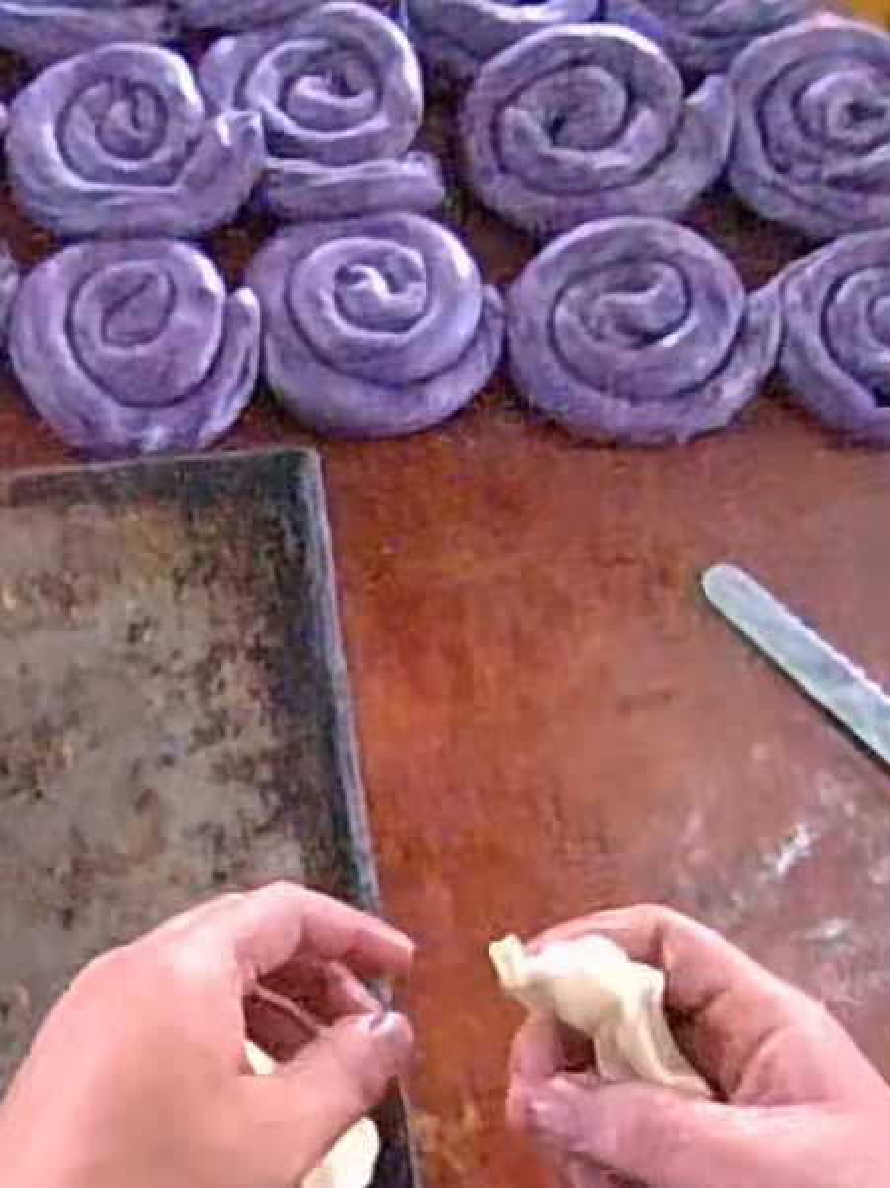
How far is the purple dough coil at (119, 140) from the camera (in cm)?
69.9
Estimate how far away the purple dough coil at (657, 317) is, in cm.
68.2
